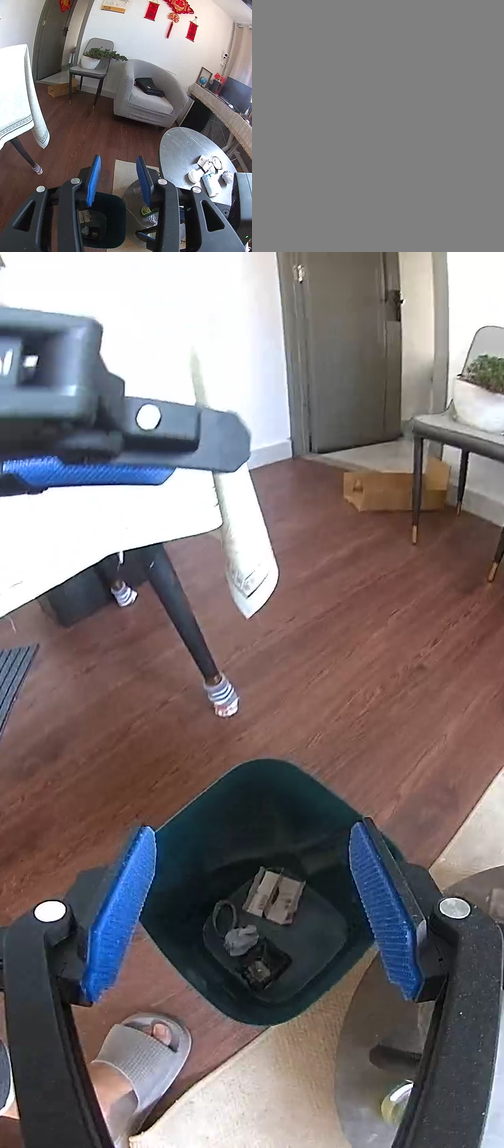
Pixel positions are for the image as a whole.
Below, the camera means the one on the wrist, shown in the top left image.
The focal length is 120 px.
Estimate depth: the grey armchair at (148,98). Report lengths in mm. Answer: 1121 mm
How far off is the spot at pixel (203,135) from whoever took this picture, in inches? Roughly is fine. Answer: 20 in
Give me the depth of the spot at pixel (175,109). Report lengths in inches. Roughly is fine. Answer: 46 in
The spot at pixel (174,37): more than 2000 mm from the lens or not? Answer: No
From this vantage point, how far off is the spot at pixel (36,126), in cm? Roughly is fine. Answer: 37 cm
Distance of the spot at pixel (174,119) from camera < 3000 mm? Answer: Yes
